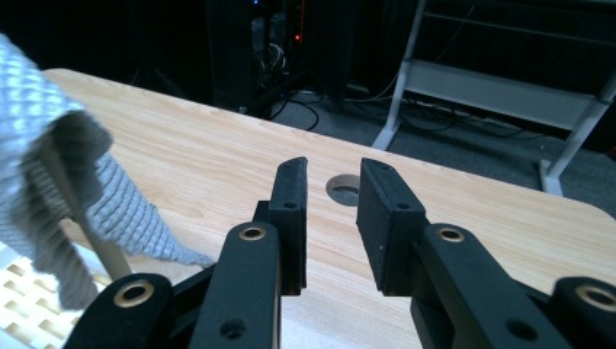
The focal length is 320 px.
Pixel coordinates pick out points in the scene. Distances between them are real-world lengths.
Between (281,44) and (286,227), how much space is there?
189.4 centimetres

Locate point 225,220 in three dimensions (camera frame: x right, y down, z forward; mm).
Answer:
(-74, 42, 285)

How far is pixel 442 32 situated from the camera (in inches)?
61.21

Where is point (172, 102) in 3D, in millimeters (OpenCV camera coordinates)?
(-195, -104, 455)

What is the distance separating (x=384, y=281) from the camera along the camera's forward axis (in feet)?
0.271

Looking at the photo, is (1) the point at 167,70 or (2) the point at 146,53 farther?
(1) the point at 167,70

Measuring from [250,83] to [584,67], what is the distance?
1560 mm

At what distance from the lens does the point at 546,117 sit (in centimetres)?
129.8

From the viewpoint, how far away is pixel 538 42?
1.472m

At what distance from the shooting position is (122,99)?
45.3 cm

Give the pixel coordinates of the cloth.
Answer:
(66, 175)

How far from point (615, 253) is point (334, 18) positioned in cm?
146.4

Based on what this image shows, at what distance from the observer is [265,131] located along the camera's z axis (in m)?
0.404

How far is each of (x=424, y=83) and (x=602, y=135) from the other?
969mm

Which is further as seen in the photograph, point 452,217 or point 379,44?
point 379,44

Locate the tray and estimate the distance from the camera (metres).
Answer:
(25,298), 0.206 metres

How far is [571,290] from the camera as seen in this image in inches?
2.23

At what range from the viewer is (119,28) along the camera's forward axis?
128.3cm
